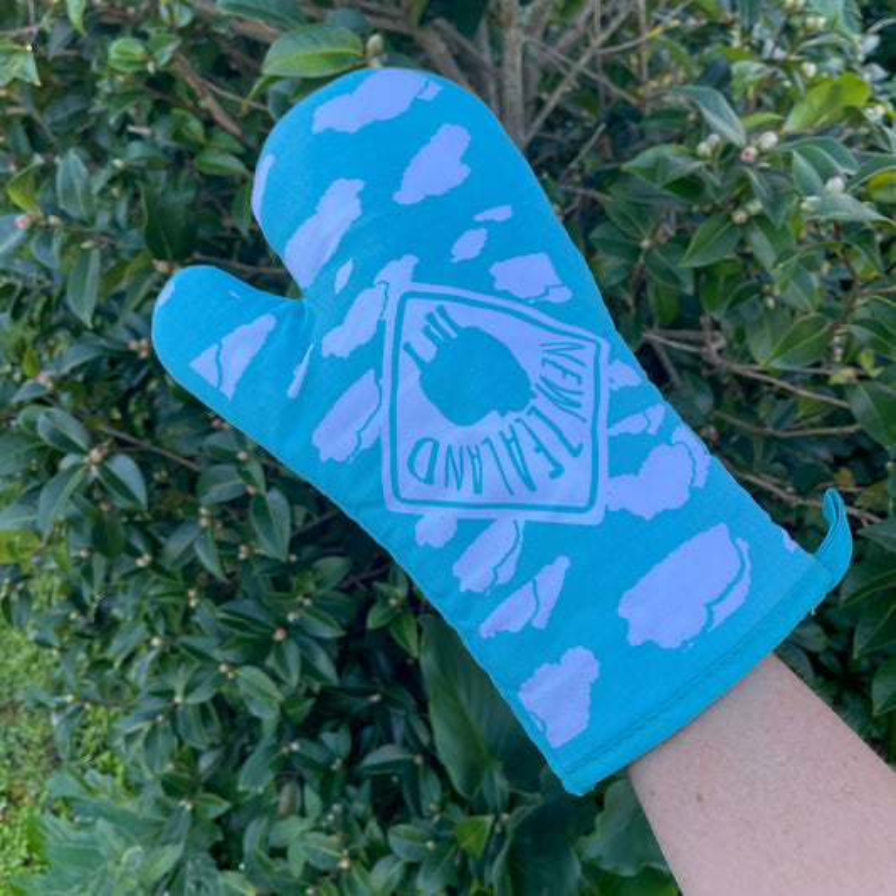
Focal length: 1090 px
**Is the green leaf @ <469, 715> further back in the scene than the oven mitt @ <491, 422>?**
Yep

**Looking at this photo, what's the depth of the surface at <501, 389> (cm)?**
43.4

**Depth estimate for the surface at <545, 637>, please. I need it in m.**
0.424

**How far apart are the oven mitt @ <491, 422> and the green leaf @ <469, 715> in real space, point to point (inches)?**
10.4

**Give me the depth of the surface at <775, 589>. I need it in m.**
0.417

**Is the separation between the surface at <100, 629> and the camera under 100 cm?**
Yep

